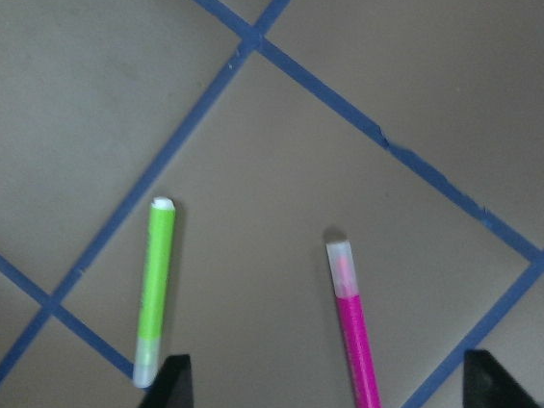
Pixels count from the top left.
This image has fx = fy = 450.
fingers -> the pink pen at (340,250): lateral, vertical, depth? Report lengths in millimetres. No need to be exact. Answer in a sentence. The three-part move needed to put the fingertips on the pink pen at (340,250) is 20 millimetres to the right, 11 millimetres up and 136 millimetres forward.
